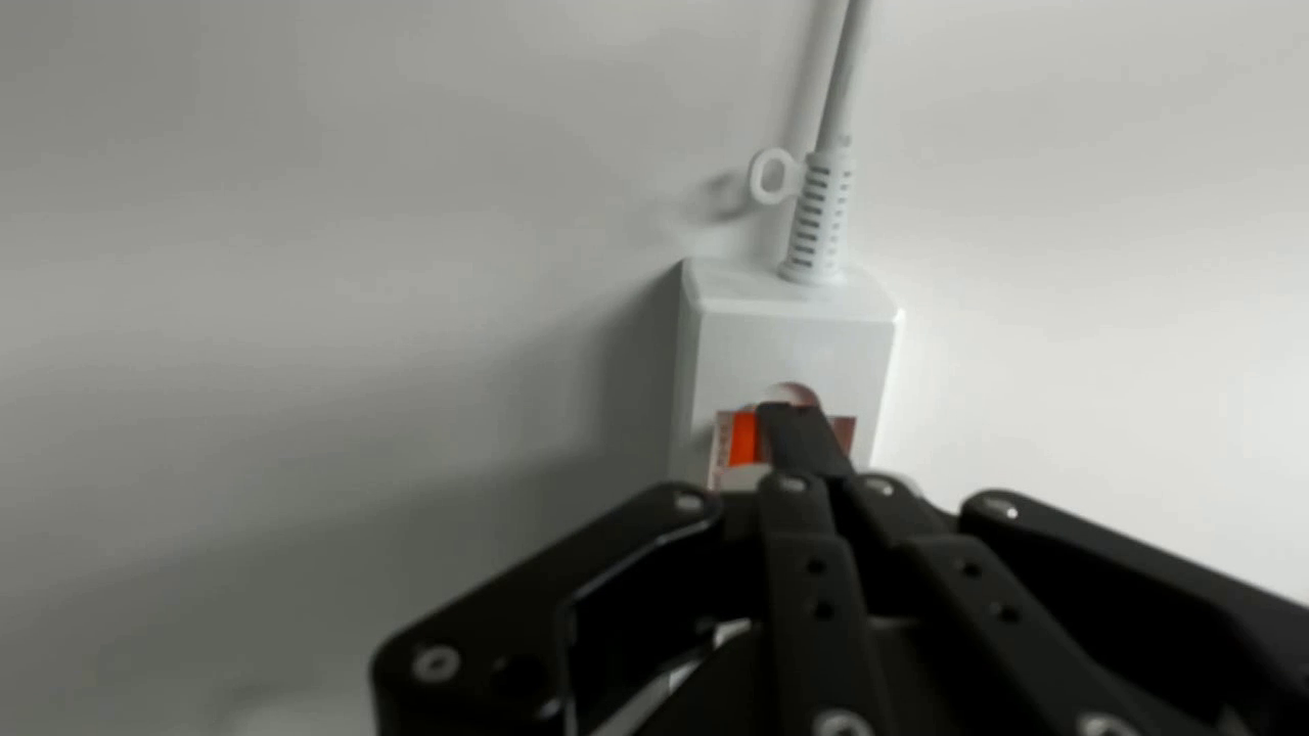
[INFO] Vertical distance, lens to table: 19.3 cm
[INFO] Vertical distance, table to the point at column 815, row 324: 3.9 cm
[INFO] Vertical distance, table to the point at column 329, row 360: 0.0 cm
